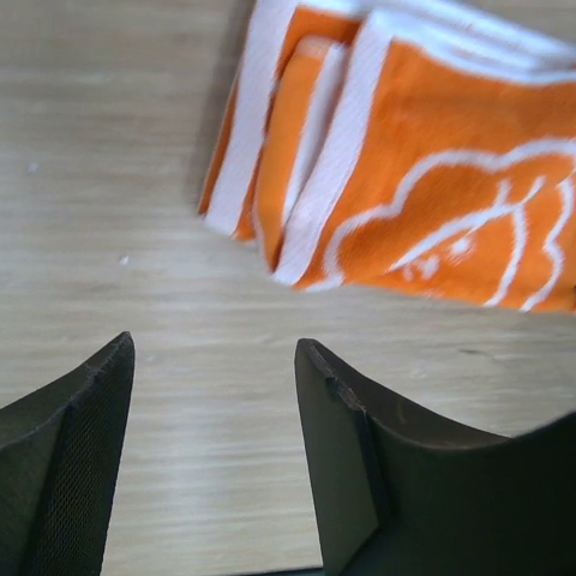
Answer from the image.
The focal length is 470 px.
The remaining forward travel before the fingers are even with the towel at column 413, row 147 is 11cm.
Measured sideways from the fingers, the position of the towel at column 413, row 147 is 9cm right.
